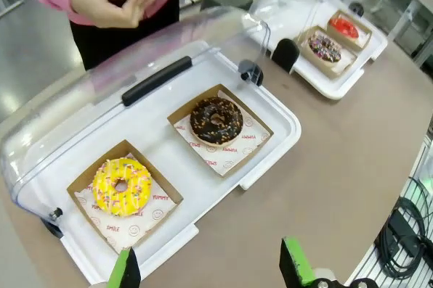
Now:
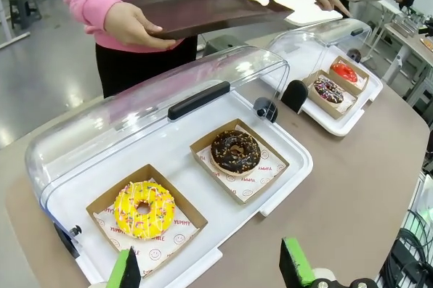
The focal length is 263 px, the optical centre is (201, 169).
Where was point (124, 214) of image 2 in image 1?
[101, 193]
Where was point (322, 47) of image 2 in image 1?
[314, 3]
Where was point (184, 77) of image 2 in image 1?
[146, 53]
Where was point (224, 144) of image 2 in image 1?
[203, 113]
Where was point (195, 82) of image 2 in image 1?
[156, 58]
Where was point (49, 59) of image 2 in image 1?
[44, 23]
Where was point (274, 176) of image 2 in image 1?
[258, 146]
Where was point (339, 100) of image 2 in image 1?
[336, 59]
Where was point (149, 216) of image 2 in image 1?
[125, 194]
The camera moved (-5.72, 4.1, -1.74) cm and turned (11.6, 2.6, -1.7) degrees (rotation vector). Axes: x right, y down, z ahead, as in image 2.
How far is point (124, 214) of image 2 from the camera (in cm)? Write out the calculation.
Same point in image 1: (101, 193)
Lens distortion: too large to triangulate
Depth by eye ≈ 38.0 cm
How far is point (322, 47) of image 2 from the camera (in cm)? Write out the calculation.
Same point in image 1: (314, 3)
Lens distortion: too large to triangulate
Depth by eye ≈ 53.4 cm
